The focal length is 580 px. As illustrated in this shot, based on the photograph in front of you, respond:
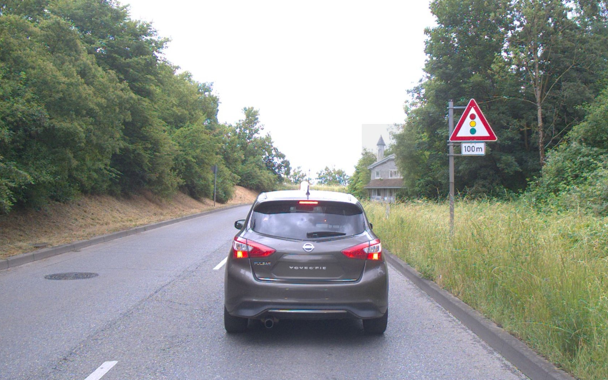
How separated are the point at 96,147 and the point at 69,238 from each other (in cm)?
333

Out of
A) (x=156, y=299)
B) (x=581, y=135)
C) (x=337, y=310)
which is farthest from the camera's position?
(x=581, y=135)

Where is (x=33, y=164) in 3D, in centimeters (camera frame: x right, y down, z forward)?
(-653, -58, 1422)

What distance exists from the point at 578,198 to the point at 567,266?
13514mm

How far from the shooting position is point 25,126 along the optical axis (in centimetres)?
1414

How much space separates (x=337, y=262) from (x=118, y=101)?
12.9 m

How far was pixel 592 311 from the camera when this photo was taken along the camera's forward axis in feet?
15.6

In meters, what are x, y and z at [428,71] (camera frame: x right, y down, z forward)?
(7.52, -6.81, 34.72)

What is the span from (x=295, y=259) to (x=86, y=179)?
17264 millimetres

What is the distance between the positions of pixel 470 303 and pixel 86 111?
1211 centimetres

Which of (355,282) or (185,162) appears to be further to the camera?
(185,162)

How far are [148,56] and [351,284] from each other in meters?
20.7

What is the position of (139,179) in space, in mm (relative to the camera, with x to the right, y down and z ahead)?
(-7803, -476, 27839)

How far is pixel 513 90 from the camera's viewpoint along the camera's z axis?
28614mm

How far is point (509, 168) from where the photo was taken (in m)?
28.4

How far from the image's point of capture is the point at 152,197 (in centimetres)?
3165

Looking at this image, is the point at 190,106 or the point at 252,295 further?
the point at 190,106

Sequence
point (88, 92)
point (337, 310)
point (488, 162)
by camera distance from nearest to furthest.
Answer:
1. point (337, 310)
2. point (88, 92)
3. point (488, 162)

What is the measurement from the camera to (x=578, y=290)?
493 cm

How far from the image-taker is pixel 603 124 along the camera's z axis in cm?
2158

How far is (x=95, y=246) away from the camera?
576 inches

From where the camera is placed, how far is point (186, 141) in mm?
33510

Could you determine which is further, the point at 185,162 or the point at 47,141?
the point at 185,162
